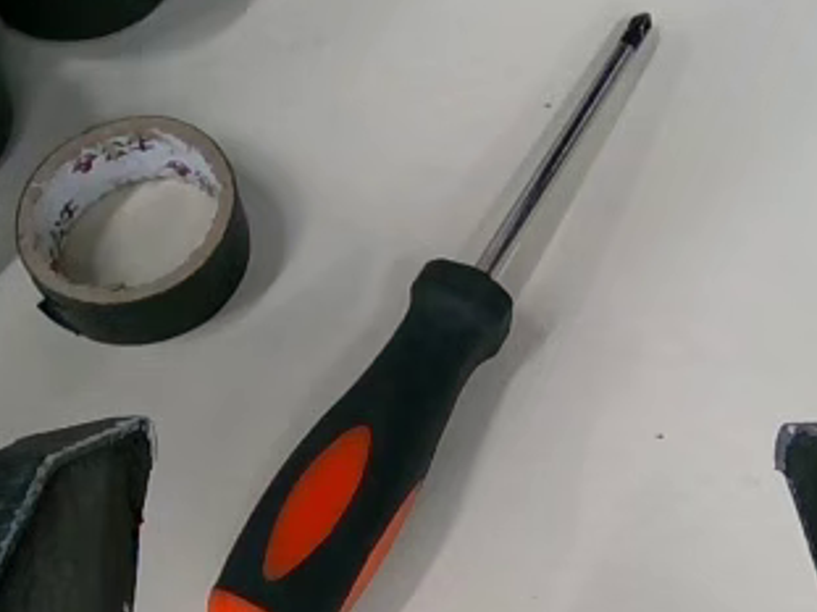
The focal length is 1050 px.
The distance from the camera to the black-and-orange screwdriver near x=319, y=534 is 0.196m.
Measured point to point, the tape roll near x=132, y=216 and the black-and-orange screwdriver near x=319, y=534 are 0.095m apart.
In reality, the tape roll near x=132, y=216 is 0.048m wide.
